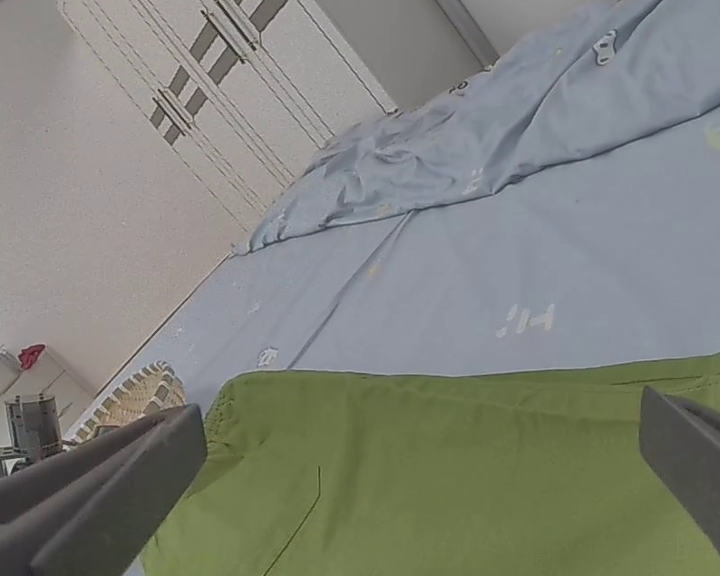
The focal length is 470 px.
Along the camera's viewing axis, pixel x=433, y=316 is 45.3 centimeters out.
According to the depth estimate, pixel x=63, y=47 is 315.5 centimeters from the camera.
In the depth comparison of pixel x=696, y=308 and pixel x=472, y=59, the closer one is pixel x=696, y=308.
